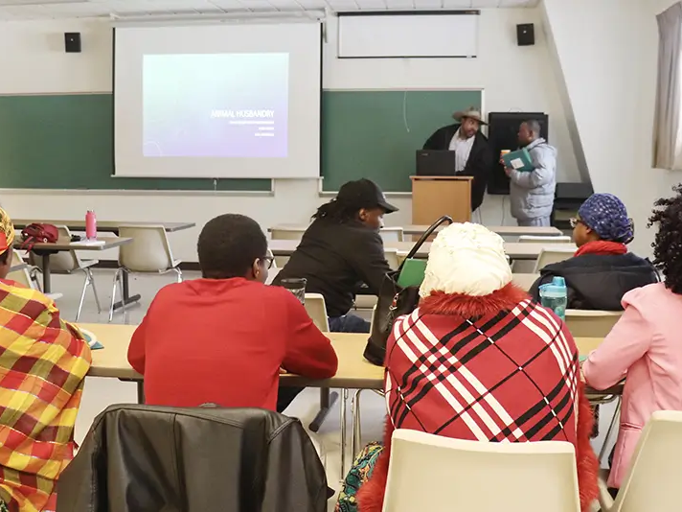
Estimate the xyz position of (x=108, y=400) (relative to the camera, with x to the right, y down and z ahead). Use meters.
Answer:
(-1.22, 0.76, 4.37)

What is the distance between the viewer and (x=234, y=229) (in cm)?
226

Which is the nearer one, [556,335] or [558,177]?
[556,335]

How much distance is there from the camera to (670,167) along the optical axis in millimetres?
7286

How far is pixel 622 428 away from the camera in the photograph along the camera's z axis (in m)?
2.15

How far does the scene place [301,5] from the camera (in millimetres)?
8670

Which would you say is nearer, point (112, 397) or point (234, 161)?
point (112, 397)

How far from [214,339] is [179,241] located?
763cm

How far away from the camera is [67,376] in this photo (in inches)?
88.0

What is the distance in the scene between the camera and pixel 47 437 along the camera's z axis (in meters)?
2.18

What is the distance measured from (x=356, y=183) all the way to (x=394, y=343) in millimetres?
2047

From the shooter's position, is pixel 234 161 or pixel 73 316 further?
pixel 234 161

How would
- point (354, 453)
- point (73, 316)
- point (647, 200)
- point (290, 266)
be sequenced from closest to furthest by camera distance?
point (354, 453), point (290, 266), point (73, 316), point (647, 200)

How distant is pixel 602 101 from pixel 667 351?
22.3ft

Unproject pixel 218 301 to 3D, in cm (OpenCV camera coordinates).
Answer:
(-31, 11, 211)

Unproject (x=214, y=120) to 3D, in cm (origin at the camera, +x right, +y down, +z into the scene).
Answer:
(-140, -149, 919)

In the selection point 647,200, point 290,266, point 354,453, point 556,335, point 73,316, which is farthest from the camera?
point 647,200

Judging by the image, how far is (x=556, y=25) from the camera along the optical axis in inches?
326

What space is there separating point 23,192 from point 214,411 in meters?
9.07

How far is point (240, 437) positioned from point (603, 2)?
7783 mm

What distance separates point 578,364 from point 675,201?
0.59 m

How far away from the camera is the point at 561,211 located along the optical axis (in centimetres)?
849

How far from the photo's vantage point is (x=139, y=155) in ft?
30.6
